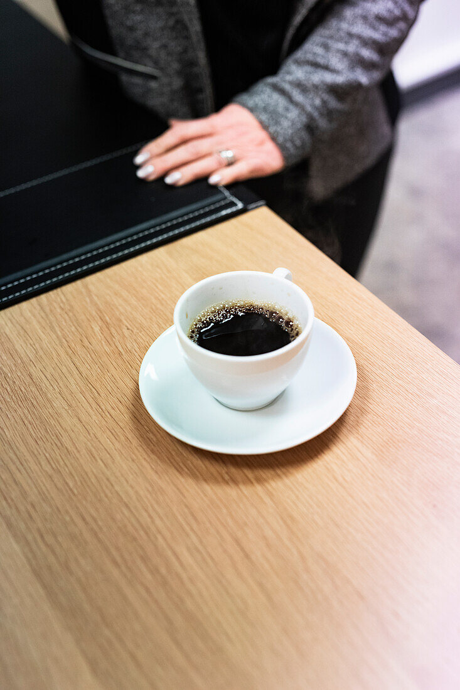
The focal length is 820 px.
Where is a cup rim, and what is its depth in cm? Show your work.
Pixel: (246, 357)
Edge pixels: (173, 320), (311, 324)
Apparent size = √((311 − 173)² + (324 − 320)²) = 138 px
Physical size ≈ 8.7 cm
Distance = focal length × physical size ÷ apparent size = 820 × 8.7 ÷ 138 = 51.7 cm
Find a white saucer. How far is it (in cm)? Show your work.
Pixel: (253, 426)
Edge pixels: (145, 404), (352, 393)
Apparent size = √((352 − 145)² + (404 − 393)²) = 207 px
Physical size ≈ 14.2 cm
Distance = focal length × physical size ÷ apparent size = 820 × 14.2 ÷ 207 = 56.3 cm
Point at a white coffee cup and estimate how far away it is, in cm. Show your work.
Pixel: (254, 367)
Edge pixels: (240, 409), (250, 271)
Apparent size = √((250 − 240)² + (409 − 271)²) = 138 px
Physical size ≈ 9.1 cm
Distance = focal length × physical size ÷ apparent size = 820 × 9.1 ÷ 138 = 54.1 cm
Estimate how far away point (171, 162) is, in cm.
78.2
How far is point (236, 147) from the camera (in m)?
0.81
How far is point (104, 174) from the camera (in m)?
0.80
